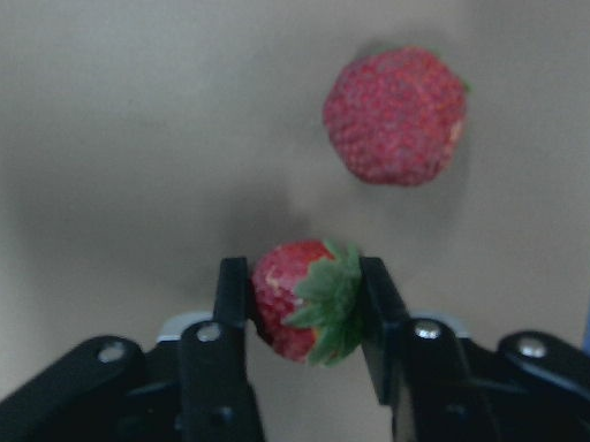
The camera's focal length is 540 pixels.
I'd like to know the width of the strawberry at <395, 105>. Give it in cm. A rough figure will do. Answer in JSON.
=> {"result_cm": 3}
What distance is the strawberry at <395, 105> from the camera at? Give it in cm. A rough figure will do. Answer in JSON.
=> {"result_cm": 11}
